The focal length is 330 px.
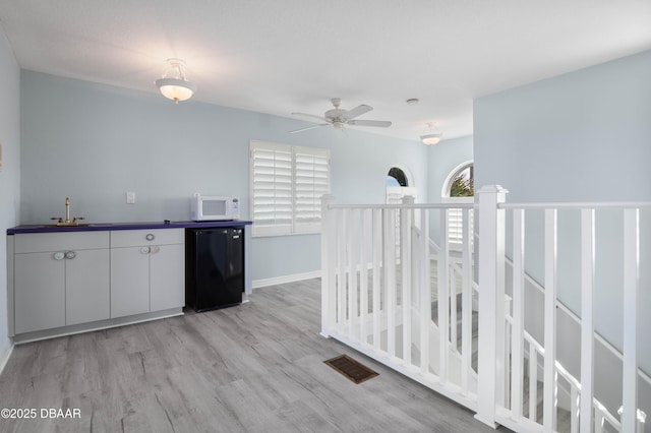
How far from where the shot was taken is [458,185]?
6.89 metres

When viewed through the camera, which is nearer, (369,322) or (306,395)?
(306,395)

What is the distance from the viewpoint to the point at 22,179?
123 inches

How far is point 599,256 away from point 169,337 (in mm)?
3953

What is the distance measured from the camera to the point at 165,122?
3.88m

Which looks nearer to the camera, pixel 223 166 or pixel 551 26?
pixel 551 26

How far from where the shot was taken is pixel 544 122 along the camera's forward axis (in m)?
3.60

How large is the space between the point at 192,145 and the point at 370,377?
10.9ft

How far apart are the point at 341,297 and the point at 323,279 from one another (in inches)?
9.0

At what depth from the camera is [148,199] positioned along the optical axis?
378 centimetres

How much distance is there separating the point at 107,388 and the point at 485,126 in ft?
14.7

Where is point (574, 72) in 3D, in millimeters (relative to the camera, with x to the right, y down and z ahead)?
(2503, -1448, 3355)

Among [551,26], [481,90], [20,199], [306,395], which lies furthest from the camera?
[481,90]

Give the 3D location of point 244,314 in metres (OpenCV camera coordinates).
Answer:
(-0.84, 1.01, 3.45)

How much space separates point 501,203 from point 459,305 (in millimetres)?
2772

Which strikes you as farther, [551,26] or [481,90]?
[481,90]

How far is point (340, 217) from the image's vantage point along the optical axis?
2619 mm

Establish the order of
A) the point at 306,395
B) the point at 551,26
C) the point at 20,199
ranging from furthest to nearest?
the point at 20,199 → the point at 551,26 → the point at 306,395

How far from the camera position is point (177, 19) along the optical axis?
2355 mm

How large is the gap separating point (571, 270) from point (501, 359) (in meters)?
2.28

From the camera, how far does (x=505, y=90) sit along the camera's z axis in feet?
12.8

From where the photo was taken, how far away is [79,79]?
3389 millimetres

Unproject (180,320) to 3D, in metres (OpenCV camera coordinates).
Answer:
(-1.42, 1.02, 3.28)
